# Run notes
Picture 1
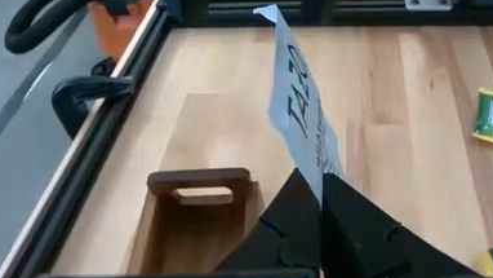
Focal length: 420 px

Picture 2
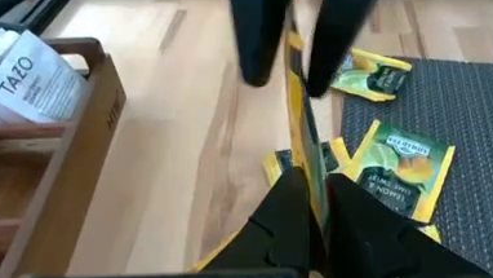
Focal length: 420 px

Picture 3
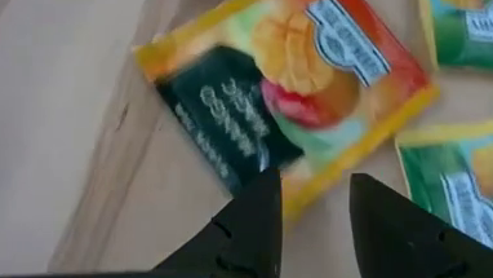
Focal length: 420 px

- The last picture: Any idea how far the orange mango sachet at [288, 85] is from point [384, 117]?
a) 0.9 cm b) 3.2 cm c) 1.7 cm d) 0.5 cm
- b
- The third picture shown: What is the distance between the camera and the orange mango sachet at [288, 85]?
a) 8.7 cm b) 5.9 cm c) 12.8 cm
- c
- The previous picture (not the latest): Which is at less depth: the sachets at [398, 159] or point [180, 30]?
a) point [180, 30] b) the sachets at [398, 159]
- b
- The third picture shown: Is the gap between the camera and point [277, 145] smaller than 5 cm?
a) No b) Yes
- a
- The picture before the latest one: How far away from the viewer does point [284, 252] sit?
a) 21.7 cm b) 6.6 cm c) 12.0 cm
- b
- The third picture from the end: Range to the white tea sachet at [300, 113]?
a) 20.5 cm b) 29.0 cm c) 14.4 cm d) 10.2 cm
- d
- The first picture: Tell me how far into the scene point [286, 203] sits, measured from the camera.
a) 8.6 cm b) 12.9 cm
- a
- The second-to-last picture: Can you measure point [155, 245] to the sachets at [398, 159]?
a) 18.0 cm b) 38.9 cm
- a
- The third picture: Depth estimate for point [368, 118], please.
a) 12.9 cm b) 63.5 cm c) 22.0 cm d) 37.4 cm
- a
